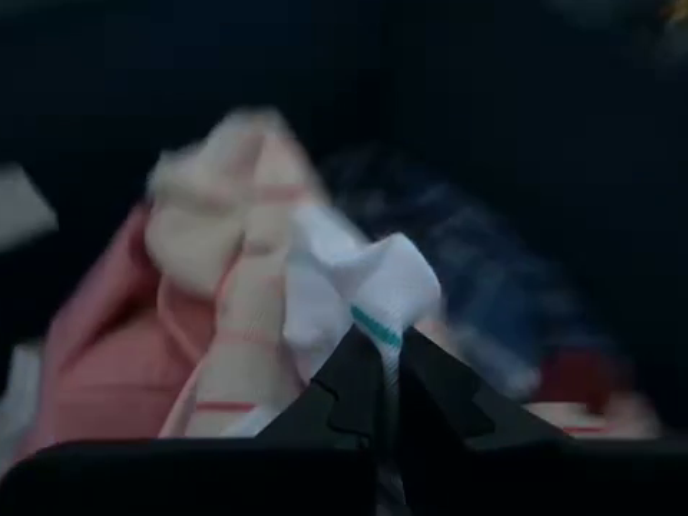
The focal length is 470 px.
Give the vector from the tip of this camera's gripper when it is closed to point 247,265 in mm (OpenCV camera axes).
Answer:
(-41, -17, 44)

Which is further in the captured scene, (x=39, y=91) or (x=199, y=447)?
(x=39, y=91)

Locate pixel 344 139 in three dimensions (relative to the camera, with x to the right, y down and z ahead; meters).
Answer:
(0.000, -0.066, 0.261)

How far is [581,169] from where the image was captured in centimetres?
20.0

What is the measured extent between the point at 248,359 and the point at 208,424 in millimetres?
20

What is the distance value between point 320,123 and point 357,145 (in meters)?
0.030

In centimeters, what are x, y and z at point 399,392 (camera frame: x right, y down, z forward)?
(1.0, 2.5, 8.8)

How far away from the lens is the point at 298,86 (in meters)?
0.220

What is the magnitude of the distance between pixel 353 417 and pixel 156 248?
0.416 feet

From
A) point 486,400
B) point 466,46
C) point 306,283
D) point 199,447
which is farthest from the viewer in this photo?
point 466,46

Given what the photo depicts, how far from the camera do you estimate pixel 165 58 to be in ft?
0.583

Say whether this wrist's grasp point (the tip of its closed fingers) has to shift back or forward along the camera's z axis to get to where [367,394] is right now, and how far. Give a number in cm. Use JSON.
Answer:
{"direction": "back", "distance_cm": 3.9}

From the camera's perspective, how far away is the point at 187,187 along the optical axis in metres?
0.173

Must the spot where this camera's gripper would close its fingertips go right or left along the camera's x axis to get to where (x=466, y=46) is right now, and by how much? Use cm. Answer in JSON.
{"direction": "right", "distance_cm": 4.7}

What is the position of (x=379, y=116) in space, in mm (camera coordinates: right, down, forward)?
(20, -81, 267)

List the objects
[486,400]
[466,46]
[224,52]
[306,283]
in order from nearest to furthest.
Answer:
[486,400] < [306,283] < [224,52] < [466,46]

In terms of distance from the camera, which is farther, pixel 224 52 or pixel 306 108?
pixel 306 108

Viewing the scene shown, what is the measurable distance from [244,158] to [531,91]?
127mm

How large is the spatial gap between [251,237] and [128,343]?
0.188ft

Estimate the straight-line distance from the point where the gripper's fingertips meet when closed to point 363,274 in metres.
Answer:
0.017

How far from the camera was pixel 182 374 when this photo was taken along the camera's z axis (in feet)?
0.507

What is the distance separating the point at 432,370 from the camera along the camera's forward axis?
7.9 cm

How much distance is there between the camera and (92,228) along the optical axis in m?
0.207

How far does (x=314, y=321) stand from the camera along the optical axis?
4.84 inches

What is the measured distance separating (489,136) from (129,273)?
171 millimetres

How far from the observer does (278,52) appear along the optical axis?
0.664 ft

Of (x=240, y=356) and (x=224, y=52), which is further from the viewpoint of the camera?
(x=224, y=52)
